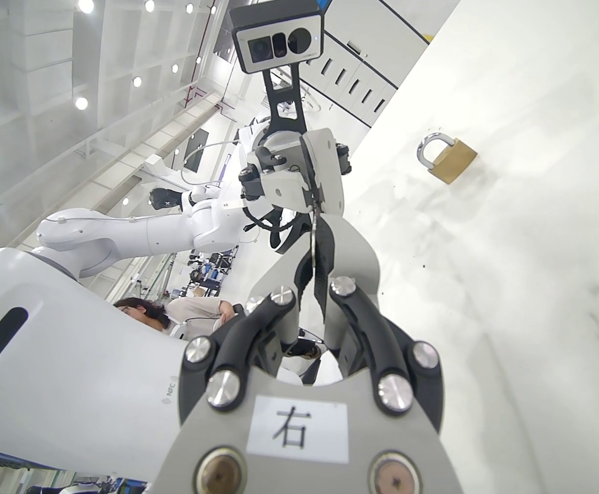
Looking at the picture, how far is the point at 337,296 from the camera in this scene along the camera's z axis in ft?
0.278

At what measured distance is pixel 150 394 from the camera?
32.9 cm

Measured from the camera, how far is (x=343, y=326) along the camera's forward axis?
0.279 feet

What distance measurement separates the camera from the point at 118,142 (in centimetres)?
411.5

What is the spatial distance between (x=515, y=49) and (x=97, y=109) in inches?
197.32

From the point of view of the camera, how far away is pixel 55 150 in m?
3.041

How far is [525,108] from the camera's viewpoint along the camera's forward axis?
0.656 ft

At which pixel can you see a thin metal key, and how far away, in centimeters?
(313, 244), 11.7 centimeters

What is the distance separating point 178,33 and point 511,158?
20.040 feet

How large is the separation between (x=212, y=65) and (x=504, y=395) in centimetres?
727.5

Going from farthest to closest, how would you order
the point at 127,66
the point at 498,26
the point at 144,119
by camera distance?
the point at 144,119 > the point at 127,66 > the point at 498,26

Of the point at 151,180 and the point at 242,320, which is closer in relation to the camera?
the point at 242,320

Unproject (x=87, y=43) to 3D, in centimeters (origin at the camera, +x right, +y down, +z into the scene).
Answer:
(-281.1, -266.5, 256.8)

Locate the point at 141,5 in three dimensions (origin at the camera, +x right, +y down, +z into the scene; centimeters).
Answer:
(-240.2, -363.3, 294.2)

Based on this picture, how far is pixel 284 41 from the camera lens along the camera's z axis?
15.1cm

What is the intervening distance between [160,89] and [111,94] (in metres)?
1.320

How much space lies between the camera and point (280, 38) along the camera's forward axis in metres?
0.149

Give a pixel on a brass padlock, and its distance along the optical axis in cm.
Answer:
[448,159], 24.7 cm

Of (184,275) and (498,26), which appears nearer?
(498,26)
